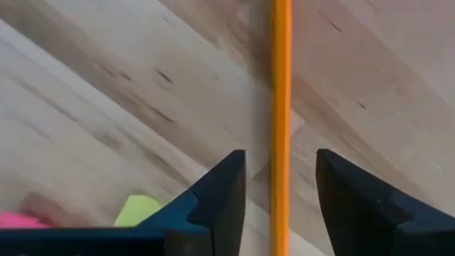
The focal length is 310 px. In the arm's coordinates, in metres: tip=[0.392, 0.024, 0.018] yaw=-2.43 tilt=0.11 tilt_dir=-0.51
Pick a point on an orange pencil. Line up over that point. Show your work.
Orange pencil: pixel (281, 80)
Going straight down, the gripper lands at: (284, 143)
Offset right in the image ~ -0.002 m
Offset up in the image ~ 0.027 m
Image right, in the arm's axes = (cos(yaw), sin(yaw)) = (cos(-2.43), sin(-2.43)) = (-0.757, -0.653)
Image up, in the arm's axes = (-sin(yaw), cos(yaw)) = (0.653, -0.757)
Move = offset right * image right + offset up * image up = -0.002 * (-0.757, -0.653) + 0.027 * (0.653, -0.757) = (0.019, -0.019) m
Target = tip + move = (0.392, 0.024) + (0.019, -0.019) = (0.411, 0.005) m
Distance to move = sqrt(0.019**2 + (-0.019)**2) = 0.027 m
Lined up already (within 0.02 m)? 0.027 >= 0.02, so no
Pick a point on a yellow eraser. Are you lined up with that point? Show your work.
Yellow eraser: pixel (140, 209)
Going straight down, the gripper lands at: (284, 143)
Offset right in the image ~ -0.063 m
Offset up in the image ~ -0.032 m
Image right, in the arm's axes = (cos(yaw), sin(yaw)) = (cos(-2.43), sin(-2.43)) = (-0.757, -0.653)
Image up, in the arm's axes = (-sin(yaw), cos(yaw)) = (0.653, -0.757)
Move = offset right * image right + offset up * image up = -0.063 * (-0.757, -0.653) + (-0.032) * (0.653, -0.757) = (0.027, 0.065) m
Target = tip + move = (0.392, 0.024) + (0.027, 0.065) = (0.419, 0.089) m
Distance to move = sqrt(0.027**2 + 0.065**2) = 0.070 m
Lined up (within 0.02 m)? 0.070 >= 0.02, so no
